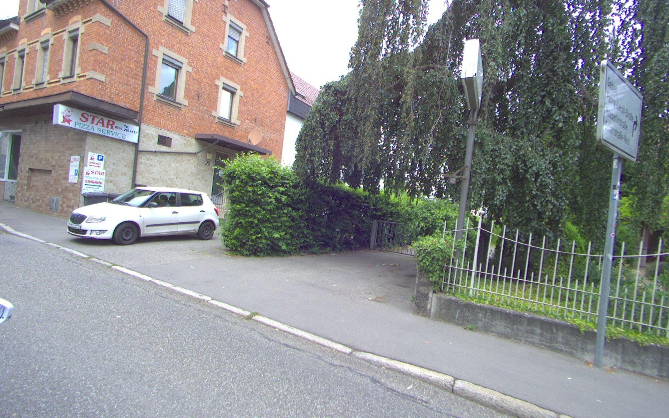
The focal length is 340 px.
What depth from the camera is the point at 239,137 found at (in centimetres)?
1732

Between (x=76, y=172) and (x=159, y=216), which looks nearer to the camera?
(x=159, y=216)

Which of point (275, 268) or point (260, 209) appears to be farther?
point (260, 209)

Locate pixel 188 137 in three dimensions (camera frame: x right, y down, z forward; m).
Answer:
(-6.37, -3.38, 14.83)

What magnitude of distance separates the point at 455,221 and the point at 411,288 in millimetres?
1750

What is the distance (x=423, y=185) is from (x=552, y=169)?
5.70m

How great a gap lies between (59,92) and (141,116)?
308 centimetres

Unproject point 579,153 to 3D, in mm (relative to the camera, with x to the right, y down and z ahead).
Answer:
(5145, -1316, 7257)

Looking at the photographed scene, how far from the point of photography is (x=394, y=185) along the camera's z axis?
13.4 m

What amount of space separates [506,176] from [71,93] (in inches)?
495

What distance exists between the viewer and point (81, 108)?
11639 millimetres

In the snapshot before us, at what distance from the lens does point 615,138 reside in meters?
3.46

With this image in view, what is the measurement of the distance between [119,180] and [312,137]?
27.3ft

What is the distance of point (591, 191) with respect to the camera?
9008 mm

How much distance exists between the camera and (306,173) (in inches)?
350

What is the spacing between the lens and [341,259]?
10398mm

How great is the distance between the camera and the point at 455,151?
831cm

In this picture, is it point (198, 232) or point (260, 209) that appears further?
point (198, 232)

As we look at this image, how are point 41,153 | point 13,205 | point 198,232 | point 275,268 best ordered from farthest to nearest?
point 13,205
point 41,153
point 198,232
point 275,268

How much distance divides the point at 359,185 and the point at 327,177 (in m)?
2.04

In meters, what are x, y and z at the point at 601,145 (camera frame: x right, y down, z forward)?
(2.51, -0.67, 3.25)

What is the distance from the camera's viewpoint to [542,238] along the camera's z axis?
7.80 meters

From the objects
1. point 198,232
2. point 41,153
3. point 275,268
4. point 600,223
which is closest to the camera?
point 275,268
